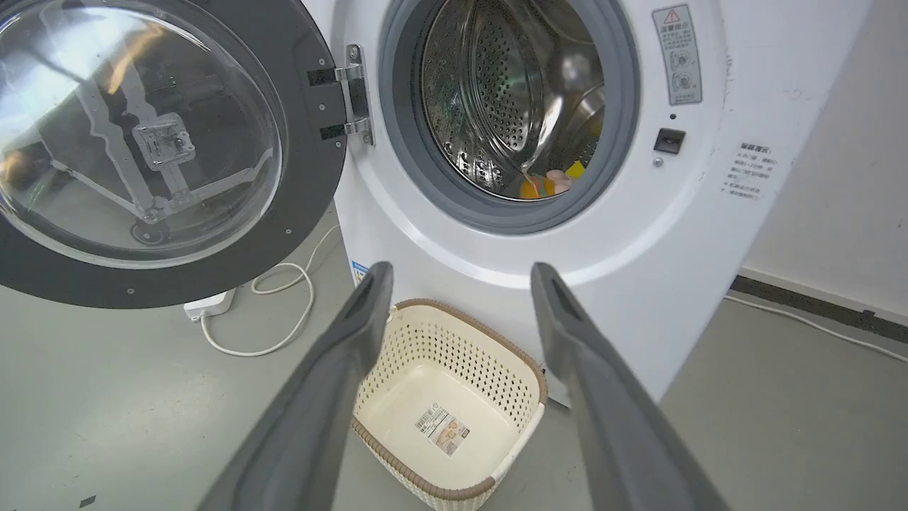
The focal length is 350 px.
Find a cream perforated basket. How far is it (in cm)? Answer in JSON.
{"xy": [452, 396], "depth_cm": 63.4}
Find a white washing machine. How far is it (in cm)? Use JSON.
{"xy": [569, 133], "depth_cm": 74.5}
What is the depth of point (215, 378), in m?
0.681
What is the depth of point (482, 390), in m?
0.625
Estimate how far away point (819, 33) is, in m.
0.223
